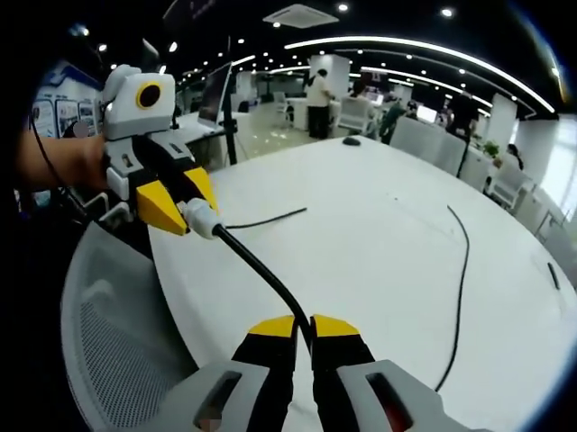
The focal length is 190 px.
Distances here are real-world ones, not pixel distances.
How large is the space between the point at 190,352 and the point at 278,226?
298 millimetres

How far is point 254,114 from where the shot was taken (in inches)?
177.79

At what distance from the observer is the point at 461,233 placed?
398 millimetres

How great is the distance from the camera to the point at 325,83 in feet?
8.757

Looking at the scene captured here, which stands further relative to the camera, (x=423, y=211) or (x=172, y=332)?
(x=423, y=211)

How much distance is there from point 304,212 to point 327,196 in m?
0.101

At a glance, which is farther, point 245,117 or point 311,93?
point 311,93

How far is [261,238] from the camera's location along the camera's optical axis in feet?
1.244

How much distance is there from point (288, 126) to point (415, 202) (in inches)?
170.11

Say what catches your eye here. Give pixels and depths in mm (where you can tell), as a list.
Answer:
- cable [260,268]
- gland [199,219]: 109 mm

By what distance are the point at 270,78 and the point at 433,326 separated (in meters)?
6.474

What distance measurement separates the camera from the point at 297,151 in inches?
30.73

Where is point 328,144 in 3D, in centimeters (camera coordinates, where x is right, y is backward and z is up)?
(16.1, -89.3, 40.0)

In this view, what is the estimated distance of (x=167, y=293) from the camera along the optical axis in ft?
0.863

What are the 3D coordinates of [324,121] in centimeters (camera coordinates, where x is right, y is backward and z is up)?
(52.2, -324.2, 194.1)

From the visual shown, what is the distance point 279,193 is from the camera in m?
0.512

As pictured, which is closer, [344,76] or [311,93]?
[311,93]

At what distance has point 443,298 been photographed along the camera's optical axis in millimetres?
259
